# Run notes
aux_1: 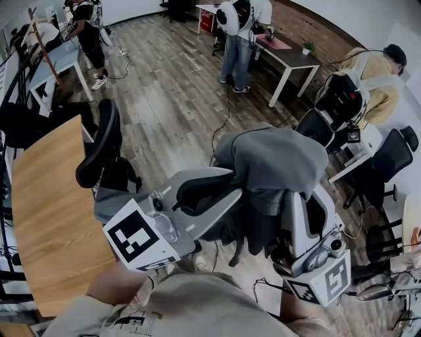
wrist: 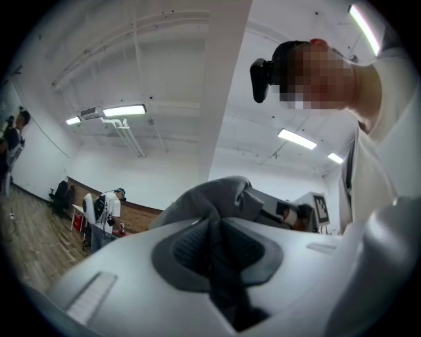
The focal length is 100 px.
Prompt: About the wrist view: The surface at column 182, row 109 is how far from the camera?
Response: Around 6.3 feet.

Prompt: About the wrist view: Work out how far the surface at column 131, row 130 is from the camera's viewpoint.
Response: Looks like 7.7 feet.

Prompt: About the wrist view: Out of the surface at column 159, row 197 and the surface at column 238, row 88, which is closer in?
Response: The surface at column 238, row 88 is closest.

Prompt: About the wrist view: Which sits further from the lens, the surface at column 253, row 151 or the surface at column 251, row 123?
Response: The farther one is the surface at column 253, row 151.

